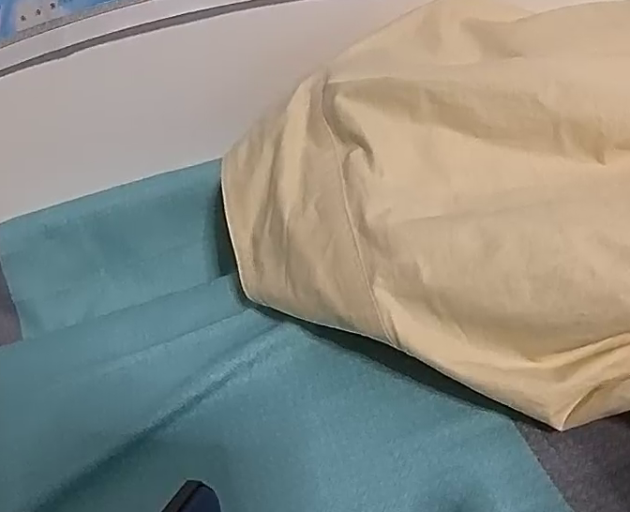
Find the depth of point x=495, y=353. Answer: Approximately 8.0 inches
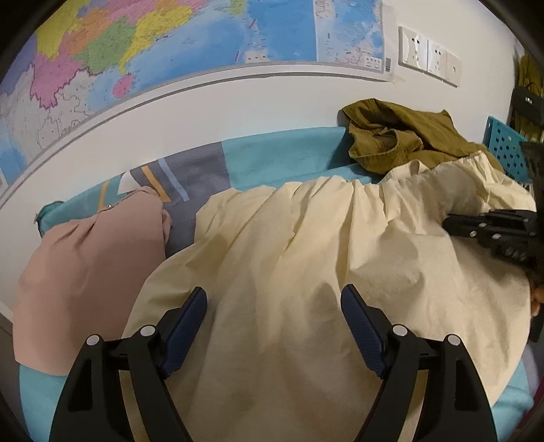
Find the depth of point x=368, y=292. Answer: Approximately 4.3 inches
